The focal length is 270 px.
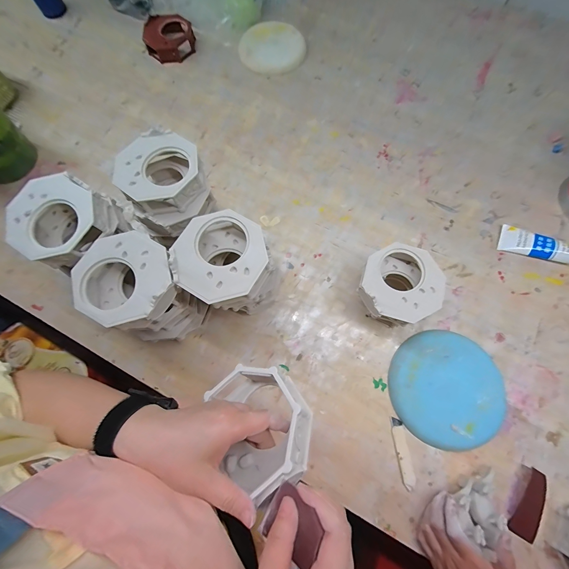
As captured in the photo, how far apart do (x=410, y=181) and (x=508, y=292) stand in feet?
0.949

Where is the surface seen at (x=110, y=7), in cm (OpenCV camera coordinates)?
(-48.2, -76.7, 75.8)

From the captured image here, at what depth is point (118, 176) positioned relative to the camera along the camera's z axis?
0.380 m

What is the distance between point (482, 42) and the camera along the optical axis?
705 millimetres

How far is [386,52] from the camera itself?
694 millimetres

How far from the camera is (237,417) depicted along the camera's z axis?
0.245 m

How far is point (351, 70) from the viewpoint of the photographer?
26.60 inches

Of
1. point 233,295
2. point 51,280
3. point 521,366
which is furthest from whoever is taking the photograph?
point 51,280

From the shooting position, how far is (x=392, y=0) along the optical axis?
747 mm

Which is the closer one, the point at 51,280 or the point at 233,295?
the point at 233,295

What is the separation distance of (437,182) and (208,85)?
58.4cm

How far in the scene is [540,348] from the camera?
0.483 m

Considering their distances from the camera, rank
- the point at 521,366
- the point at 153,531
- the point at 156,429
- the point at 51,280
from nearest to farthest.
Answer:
the point at 153,531 < the point at 156,429 < the point at 521,366 < the point at 51,280

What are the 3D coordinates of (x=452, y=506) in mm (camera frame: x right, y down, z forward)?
(234, 310, 381)

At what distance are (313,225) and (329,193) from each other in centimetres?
8.1

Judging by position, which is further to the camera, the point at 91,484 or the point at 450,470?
the point at 450,470

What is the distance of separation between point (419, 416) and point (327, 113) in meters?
0.651

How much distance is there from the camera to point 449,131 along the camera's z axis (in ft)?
2.037

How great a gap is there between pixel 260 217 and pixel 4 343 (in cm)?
76.5

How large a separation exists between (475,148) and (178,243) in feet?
2.171

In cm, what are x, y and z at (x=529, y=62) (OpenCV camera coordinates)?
(60.8, -55.2, 68.0)

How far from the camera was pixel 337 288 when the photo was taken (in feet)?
1.685
